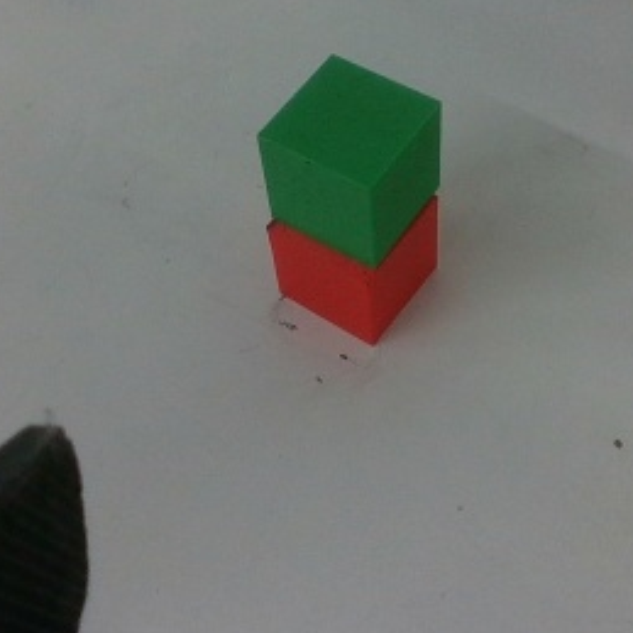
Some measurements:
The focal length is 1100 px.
gripper aperture needed for the green cube located at [348, 142], in centimetres? Leave out the unit. Answer: 6.9
